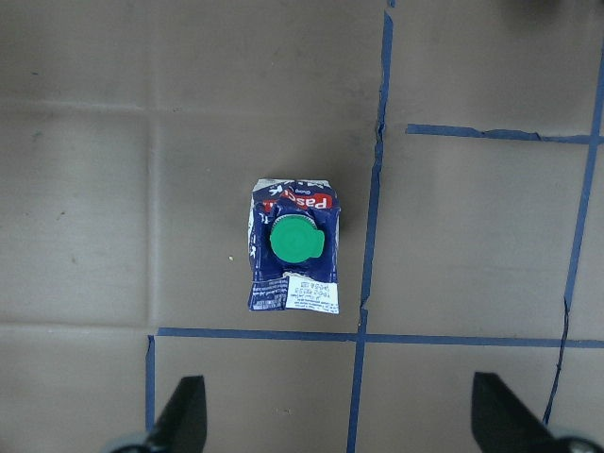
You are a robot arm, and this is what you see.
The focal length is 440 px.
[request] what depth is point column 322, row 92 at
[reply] 0.452 m
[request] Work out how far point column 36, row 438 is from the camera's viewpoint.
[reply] 0.506 m
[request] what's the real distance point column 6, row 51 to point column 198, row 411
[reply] 0.455 m
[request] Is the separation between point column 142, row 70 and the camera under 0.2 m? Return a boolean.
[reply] False
